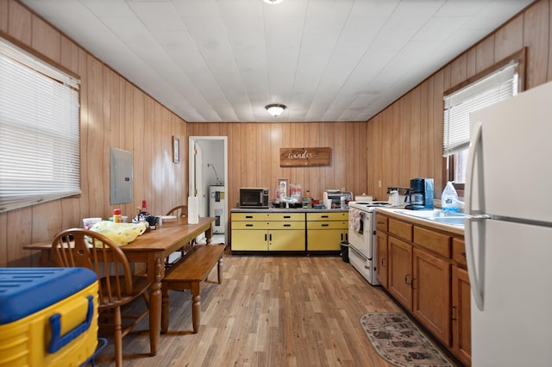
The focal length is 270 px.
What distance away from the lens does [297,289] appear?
9.71 feet

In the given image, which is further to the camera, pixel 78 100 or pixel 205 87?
pixel 205 87

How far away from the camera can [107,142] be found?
2.61 meters

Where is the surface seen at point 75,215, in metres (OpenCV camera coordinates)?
(-1.66, 0.27, 2.19)

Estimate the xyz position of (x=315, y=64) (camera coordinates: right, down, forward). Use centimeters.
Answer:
(38, -116, 259)

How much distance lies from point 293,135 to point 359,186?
154 cm

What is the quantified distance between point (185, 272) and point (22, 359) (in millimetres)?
1627

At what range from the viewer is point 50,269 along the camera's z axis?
0.75 m

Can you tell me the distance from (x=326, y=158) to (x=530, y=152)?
3.96 meters

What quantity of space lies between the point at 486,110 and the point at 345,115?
135 inches

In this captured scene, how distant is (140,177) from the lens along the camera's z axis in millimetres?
3238

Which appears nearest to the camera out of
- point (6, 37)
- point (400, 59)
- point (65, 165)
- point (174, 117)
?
point (6, 37)

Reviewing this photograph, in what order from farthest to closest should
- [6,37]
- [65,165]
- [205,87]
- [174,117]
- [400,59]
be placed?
1. [174,117]
2. [205,87]
3. [400,59]
4. [65,165]
5. [6,37]

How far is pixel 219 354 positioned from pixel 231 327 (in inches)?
13.5

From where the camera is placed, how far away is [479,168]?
1193mm

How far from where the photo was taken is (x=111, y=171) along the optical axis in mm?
2662

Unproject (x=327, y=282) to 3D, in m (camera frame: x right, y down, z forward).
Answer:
(0.61, 1.18, 3.17)

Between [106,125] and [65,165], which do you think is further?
[106,125]

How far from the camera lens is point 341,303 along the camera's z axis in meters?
2.60

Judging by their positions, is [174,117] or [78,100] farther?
[174,117]

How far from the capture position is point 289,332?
2.09 m

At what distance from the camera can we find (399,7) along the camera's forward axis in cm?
176

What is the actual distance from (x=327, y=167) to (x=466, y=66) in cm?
278
